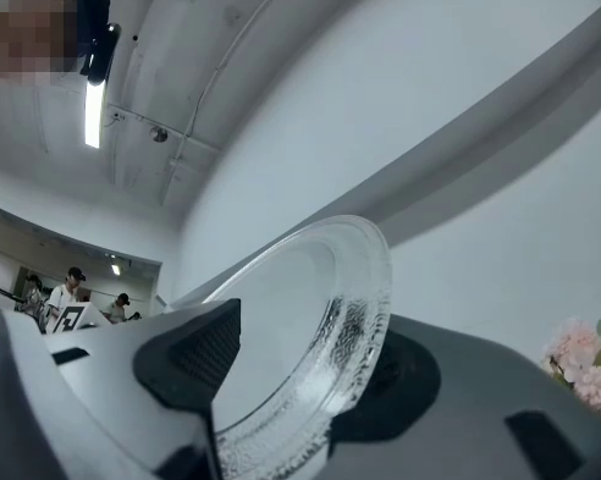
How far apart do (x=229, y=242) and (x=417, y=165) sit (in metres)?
1.041

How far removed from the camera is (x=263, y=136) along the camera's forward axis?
1121 millimetres

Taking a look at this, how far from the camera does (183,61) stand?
1.109m

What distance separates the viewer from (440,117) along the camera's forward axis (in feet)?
1.155

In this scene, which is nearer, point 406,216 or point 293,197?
point 406,216

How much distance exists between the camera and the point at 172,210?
288.7 cm

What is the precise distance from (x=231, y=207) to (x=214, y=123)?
4.079 feet

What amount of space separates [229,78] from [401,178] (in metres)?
1.822

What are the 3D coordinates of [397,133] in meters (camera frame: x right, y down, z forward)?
(0.280, -0.291, 0.440)

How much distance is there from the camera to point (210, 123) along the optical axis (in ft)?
5.442

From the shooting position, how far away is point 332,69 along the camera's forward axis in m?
0.717

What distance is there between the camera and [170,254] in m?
2.645

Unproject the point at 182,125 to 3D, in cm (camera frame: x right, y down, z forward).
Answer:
(-143.8, -138.6, 172.9)

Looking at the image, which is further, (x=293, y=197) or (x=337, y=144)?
(x=293, y=197)

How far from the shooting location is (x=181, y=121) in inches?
66.17

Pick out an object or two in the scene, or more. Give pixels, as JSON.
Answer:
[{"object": "plate", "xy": [316, 324]}]

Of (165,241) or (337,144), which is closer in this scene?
(337,144)

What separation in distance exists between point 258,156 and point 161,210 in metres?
2.755
